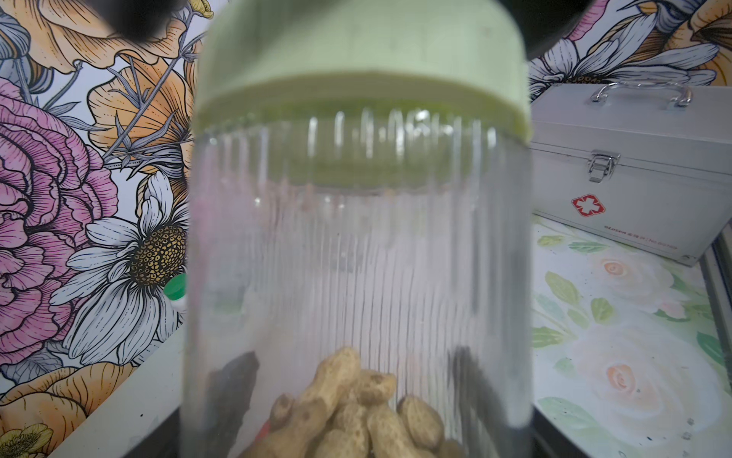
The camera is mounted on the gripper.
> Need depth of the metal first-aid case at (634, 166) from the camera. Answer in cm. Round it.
33 centimeters
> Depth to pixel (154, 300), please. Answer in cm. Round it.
46 centimeters
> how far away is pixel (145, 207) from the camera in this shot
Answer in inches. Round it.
17 inches
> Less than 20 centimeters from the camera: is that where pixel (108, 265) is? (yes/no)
no
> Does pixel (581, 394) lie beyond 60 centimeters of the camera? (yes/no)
no
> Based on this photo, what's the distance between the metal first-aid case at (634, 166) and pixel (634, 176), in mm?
14 millimeters
